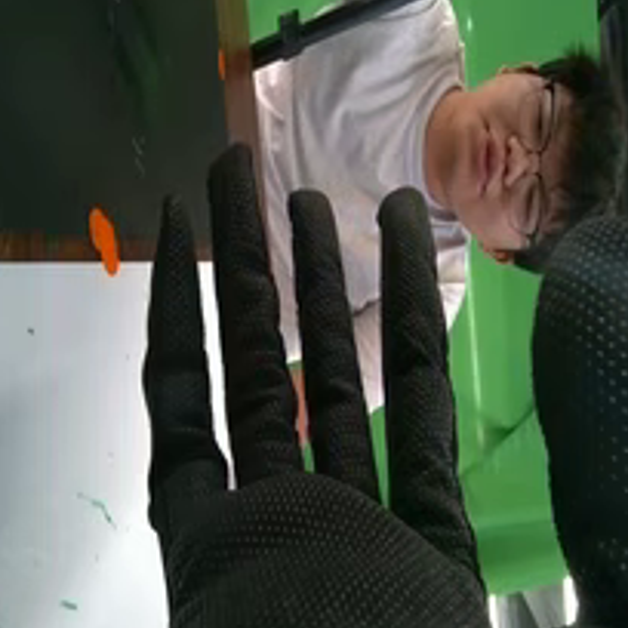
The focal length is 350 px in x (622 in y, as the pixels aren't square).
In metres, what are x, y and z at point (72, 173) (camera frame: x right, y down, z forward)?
(-0.123, -0.040, 0.173)

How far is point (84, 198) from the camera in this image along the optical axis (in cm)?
18.0

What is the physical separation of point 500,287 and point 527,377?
0.209m

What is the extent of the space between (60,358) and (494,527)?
1443 mm

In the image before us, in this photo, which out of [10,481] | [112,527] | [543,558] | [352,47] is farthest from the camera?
[543,558]

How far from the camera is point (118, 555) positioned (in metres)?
0.180

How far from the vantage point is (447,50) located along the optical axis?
0.580 m

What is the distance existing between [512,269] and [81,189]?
4.669 feet

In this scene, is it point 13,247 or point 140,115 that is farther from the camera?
point 140,115

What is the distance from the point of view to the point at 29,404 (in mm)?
142

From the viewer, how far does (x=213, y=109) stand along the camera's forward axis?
14.03 inches

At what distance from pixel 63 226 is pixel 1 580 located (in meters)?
0.089

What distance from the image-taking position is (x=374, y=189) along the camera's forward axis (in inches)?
24.25

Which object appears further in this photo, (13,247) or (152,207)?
(152,207)

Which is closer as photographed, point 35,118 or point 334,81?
point 35,118

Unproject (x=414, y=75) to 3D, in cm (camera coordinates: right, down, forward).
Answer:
(16.7, -22.4, 58.5)

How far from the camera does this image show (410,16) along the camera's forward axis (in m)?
0.579

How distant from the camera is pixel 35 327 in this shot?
0.148 metres

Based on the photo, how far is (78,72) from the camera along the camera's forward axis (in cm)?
18.2

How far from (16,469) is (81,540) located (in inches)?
1.44

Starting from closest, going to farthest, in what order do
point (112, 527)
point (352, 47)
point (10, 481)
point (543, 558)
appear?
point (10, 481)
point (112, 527)
point (352, 47)
point (543, 558)

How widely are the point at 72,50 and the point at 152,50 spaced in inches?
3.21

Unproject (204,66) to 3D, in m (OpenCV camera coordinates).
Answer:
(-0.108, -0.137, 0.342)
